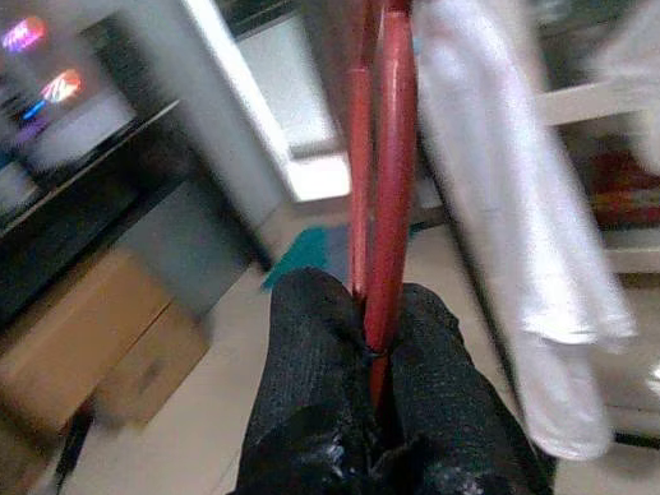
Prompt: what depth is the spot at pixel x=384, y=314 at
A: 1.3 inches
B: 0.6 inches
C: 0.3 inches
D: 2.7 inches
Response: D

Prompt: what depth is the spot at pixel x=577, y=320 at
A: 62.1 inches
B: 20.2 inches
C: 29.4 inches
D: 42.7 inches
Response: B

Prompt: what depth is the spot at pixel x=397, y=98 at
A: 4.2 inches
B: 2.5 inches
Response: B

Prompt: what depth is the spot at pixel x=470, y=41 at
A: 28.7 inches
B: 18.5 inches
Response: B

